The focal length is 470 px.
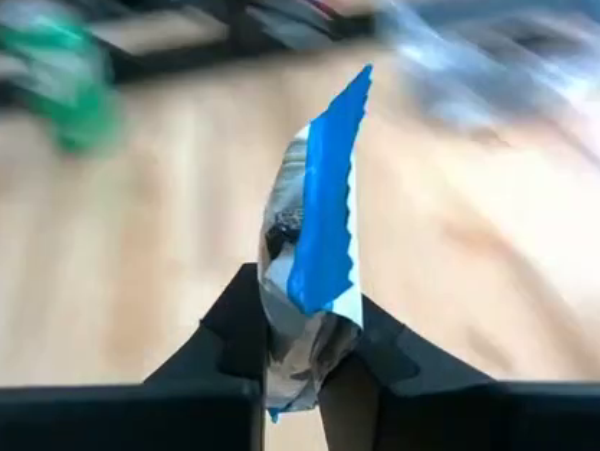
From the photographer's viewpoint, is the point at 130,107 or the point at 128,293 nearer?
the point at 128,293

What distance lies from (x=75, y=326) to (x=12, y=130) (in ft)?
1.019

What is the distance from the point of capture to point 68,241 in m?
0.347

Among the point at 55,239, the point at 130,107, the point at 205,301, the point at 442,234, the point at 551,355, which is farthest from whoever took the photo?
the point at 130,107

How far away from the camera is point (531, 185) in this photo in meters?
0.352

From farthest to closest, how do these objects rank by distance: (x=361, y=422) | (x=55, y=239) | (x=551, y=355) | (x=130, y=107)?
1. (x=130, y=107)
2. (x=55, y=239)
3. (x=551, y=355)
4. (x=361, y=422)

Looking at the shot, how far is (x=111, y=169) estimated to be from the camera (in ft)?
1.355

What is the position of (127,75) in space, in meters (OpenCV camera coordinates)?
(-0.200, -0.173, 0.521)

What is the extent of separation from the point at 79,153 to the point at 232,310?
41.1 centimetres

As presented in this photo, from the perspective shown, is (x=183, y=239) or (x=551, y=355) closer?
(x=551, y=355)

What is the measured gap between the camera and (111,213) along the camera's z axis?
367mm

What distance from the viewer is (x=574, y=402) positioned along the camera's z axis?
0.038 m

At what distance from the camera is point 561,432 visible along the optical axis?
0.126ft

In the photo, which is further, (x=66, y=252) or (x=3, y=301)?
(x=66, y=252)

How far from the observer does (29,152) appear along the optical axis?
0.447m

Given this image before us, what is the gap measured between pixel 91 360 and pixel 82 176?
0.199 m

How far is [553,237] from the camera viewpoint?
1.033 feet

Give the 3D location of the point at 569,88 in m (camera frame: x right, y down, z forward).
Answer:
(0.243, -0.124, 0.443)

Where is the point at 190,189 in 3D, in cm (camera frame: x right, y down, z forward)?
(-9.1, -3.0, 38.2)

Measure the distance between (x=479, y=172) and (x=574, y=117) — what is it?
11.3cm

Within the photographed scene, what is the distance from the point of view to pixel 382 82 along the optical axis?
48.3 cm

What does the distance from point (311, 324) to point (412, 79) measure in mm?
451

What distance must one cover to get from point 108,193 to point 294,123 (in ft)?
0.591
